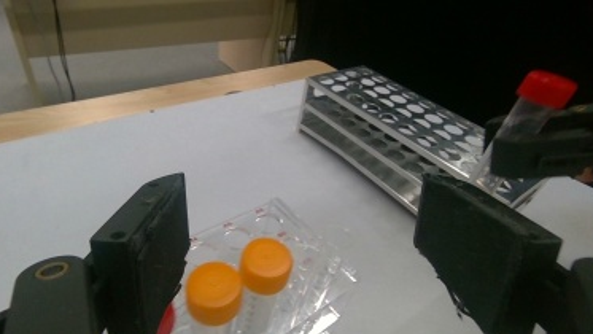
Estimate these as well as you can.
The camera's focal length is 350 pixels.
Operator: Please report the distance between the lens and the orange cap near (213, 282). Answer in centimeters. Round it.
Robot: approximately 12 cm
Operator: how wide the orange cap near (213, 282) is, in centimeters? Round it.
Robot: approximately 2 cm
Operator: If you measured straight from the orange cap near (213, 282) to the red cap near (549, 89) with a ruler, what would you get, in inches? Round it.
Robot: approximately 7 in
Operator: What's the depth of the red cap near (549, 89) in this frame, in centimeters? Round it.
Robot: approximately 16 cm
